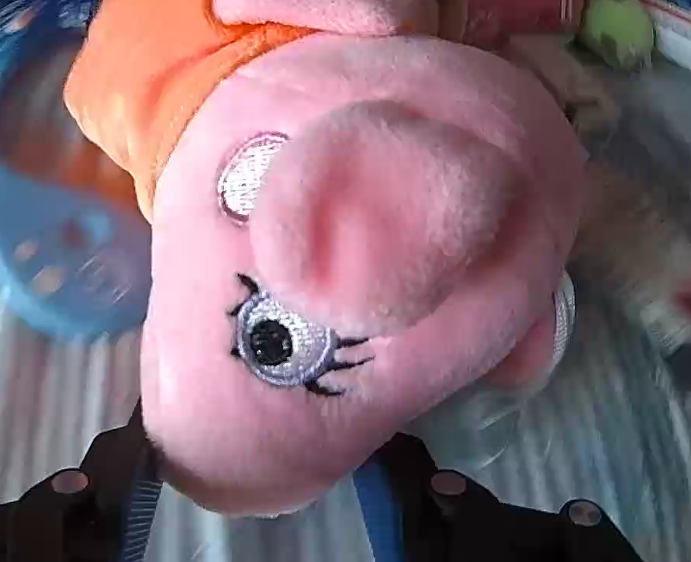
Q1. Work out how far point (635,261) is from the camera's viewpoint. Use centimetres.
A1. 17.7 centimetres

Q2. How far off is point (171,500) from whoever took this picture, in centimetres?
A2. 11.8 centimetres

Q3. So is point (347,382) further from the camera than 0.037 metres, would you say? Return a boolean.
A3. true

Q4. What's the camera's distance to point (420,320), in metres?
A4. 0.078 metres

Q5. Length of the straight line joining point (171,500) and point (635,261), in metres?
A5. 0.195 metres

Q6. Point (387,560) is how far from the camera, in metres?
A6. 0.077 metres

